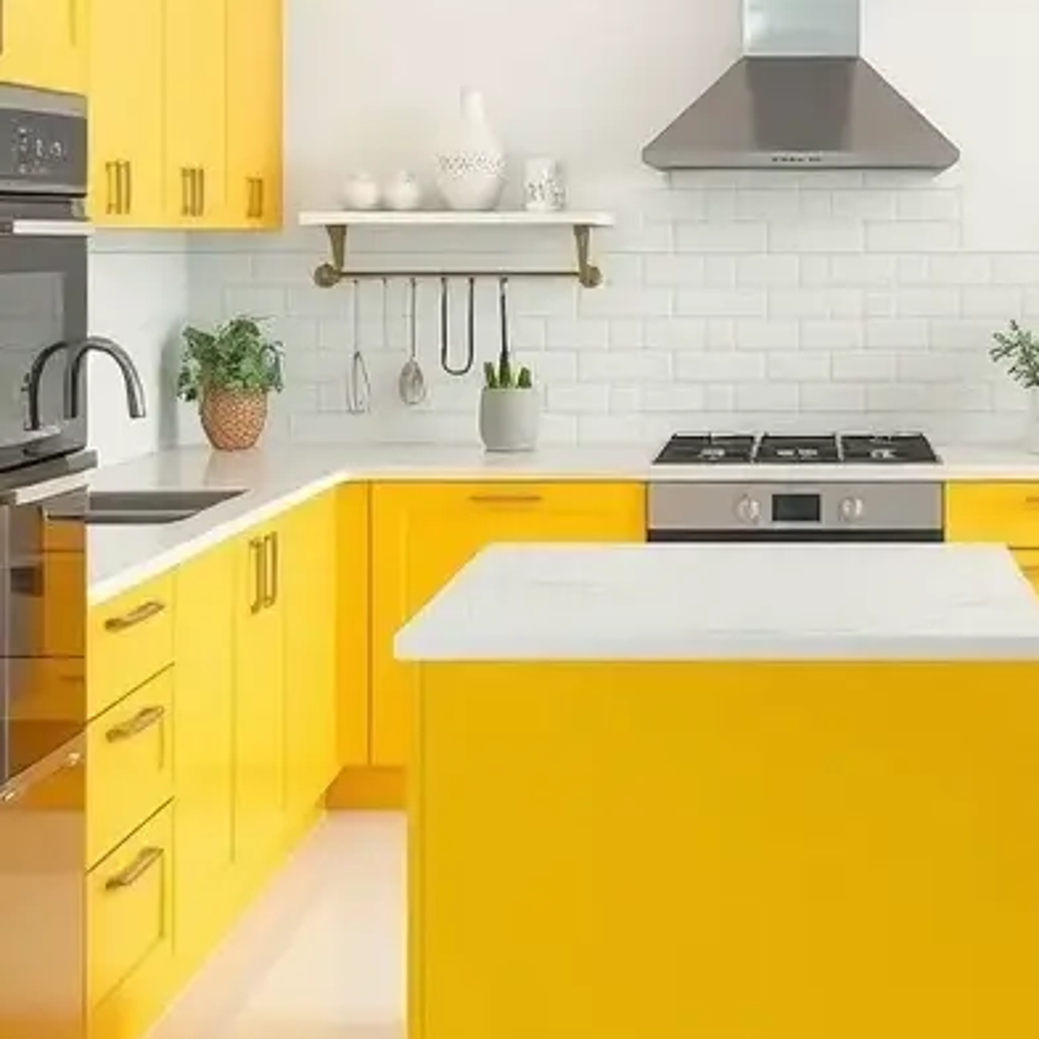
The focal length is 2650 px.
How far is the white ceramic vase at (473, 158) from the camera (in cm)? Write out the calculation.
Endpoints: (474, 89), (465, 212)
True span ≈ 30.5 cm
Span in pixels = √((474 − 465)² + (212 − 89)²) = 123 px
Depth = focal length × true span / span in pixels = 2650 × 30.5 / 123 = 657.1 cm
